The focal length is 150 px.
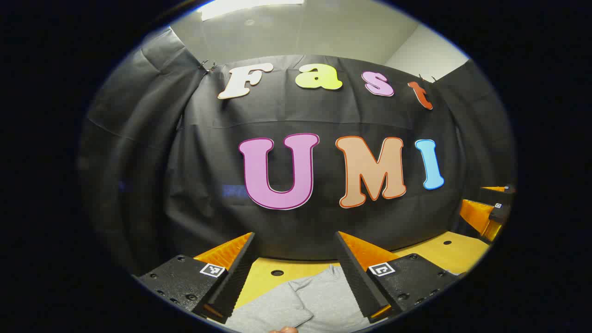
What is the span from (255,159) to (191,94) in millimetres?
652

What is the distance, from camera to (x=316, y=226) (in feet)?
1.802

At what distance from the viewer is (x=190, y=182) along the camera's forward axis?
21.96 inches

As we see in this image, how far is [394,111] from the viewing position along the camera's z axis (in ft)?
1.930

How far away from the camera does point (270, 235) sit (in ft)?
1.837

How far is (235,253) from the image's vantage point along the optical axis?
0.095 meters

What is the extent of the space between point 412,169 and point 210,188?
0.935 m

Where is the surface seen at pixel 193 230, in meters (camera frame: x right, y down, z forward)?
(-0.482, 0.331, 0.517)

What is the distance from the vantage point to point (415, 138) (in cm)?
56.0

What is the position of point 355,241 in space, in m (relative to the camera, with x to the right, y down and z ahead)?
(0.056, 0.078, 0.116)

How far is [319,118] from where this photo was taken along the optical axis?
0.601 metres

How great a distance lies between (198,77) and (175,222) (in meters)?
0.982

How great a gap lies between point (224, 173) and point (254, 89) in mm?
512

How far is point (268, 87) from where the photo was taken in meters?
0.655

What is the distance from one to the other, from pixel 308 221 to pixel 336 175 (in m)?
0.231

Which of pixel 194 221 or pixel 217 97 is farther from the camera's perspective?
pixel 217 97

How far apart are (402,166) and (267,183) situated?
599mm

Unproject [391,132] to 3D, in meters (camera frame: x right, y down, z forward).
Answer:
(0.449, -0.189, 0.568)

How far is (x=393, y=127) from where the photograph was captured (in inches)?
22.56

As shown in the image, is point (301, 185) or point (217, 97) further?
point (217, 97)
